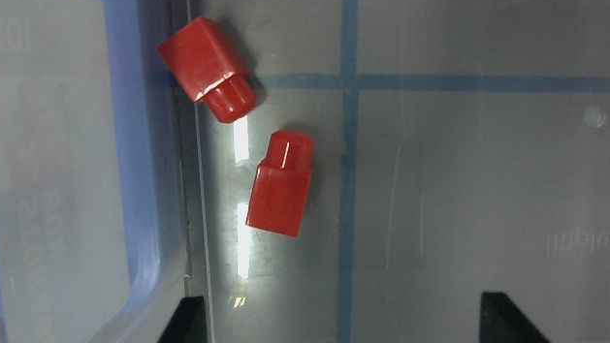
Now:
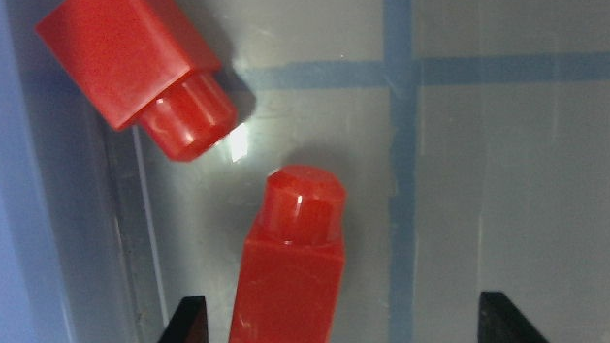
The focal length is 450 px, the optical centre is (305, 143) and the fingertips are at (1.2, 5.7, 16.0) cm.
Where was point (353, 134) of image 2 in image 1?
[321, 115]
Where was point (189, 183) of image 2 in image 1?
[225, 140]
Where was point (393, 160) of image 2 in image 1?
[344, 132]
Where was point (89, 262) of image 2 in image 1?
[166, 180]
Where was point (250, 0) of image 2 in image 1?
[267, 37]
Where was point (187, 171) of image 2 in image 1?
[225, 132]
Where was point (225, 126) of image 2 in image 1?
[250, 106]
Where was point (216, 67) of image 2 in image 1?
[247, 73]
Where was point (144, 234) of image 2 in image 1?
[196, 171]
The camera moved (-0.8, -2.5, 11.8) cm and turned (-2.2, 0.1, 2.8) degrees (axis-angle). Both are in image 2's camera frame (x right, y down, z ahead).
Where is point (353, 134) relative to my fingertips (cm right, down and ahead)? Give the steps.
In image 1: (321, 115)
Lens distortion: small
Corrected for the turn = (321, 115) rotated by (2.2, -0.1, -2.8) degrees = (318, 97)
Shift in y = 97 - 134 = -37 px
Pixels from centre = 97 - 143 = -46 px
Depth = (focal length · move down - pixels from centre · move ahead) / shift = (450 · (-2.5) - (-46) · 11.8) / (-37) = (-1125 - (-542.8)) / (-37) = -582.2 / (-37) = 15.7 cm
Right of the camera = (x - centre x) · depth / focal length = (353 - 305) · 15.7 / 450 = 1.7 cm
Down from the camera = (y - centre y) · depth / focal length = (134 - 143) · 15.7 / 450 = -0.3 cm
Offset = (right, down, depth) - fingertips = (1.7, -0.3, 15.7) - (1.2, 5.7, 16.0) = (0.5, -6.0, -0.3) cm
Is that point where the fingertips would close? no
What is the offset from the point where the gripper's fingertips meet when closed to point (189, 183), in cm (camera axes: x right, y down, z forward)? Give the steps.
In image 1: (225, 140)
Lens distortion: small
Corrected for the turn = (225, 140) rotated by (2.2, -0.1, -2.8) degrees = (224, 127)
Shift in y = 127 - 183 = -56 px
Pixels from centre = 127 - 143 = -16 px
Depth = (focal length · move down - pixels from centre · move ahead) / shift = (450 · (-2.5) - (-16) · 11.8) / (-56) = (-1125 - (-188.8)) / (-56) = -936.2 / (-56) = 16.7 cm
Right of the camera = (x - centre x) · depth / focal length = (189 - 305) · 16.7 / 450 = -4.3 cm
Down from the camera = (y - centre y) · depth / focal length = (183 - 143) · 16.7 / 450 = 1.5 cm
Offset = (right, down, depth) - fingertips = (-4.3, 1.5, 16.7) - (1.2, 5.7, 16.0) = (-5.5, -4.2, 0.7) cm
Is that point where the fingertips would close? no
